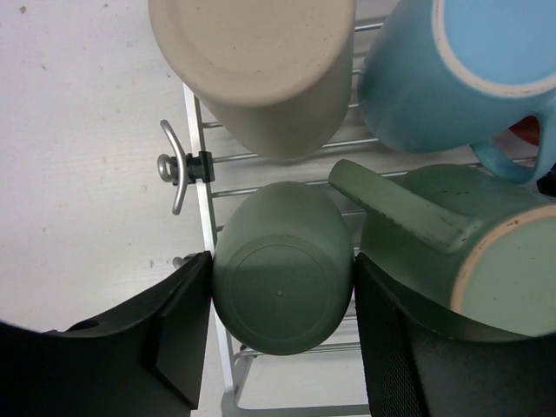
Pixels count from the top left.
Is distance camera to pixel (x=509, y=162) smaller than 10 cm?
No
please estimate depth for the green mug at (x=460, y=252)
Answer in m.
0.124 m
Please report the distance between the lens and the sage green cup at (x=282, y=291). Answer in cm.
12.5 cm
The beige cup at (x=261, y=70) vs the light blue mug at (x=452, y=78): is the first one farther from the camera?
No
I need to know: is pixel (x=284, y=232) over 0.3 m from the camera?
No
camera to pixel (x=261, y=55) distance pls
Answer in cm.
9.7 cm
